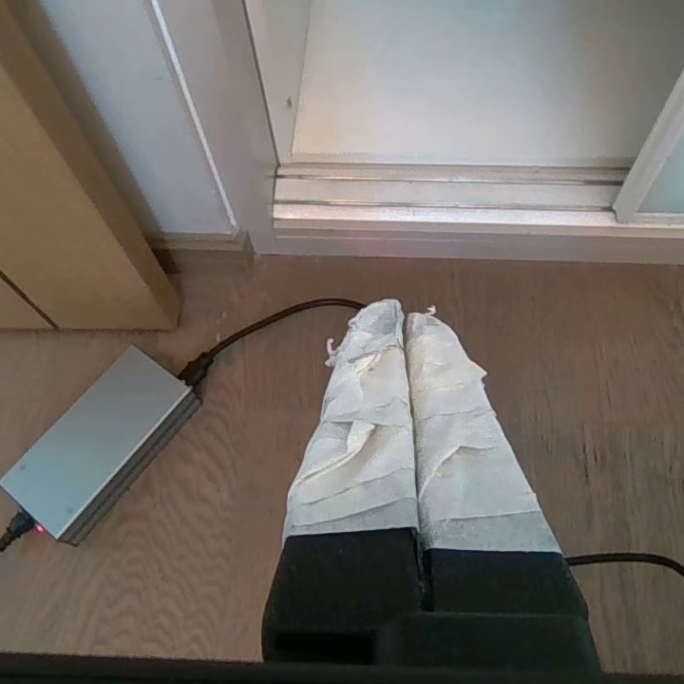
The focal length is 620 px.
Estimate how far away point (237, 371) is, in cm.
77.9
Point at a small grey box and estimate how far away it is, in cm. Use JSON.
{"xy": [91, 454], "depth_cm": 68.4}
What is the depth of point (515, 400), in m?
0.751
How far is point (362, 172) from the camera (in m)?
0.822
